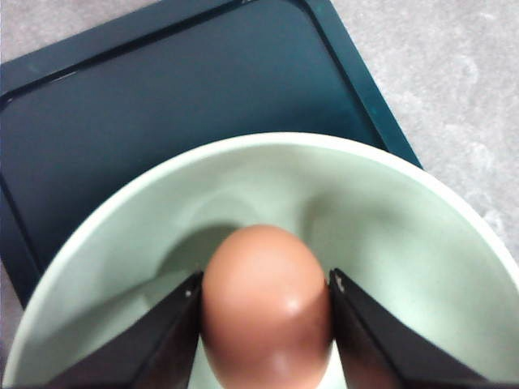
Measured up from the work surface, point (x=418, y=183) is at 5.9 centimetres.
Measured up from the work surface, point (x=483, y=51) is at 0.0 centimetres.
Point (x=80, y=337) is 3.8 centimetres above the work surface.
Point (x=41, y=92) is 0.0 centimetres above the work surface.
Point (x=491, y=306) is 5.1 centimetres above the work surface.
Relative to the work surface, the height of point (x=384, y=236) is 2.6 centimetres.
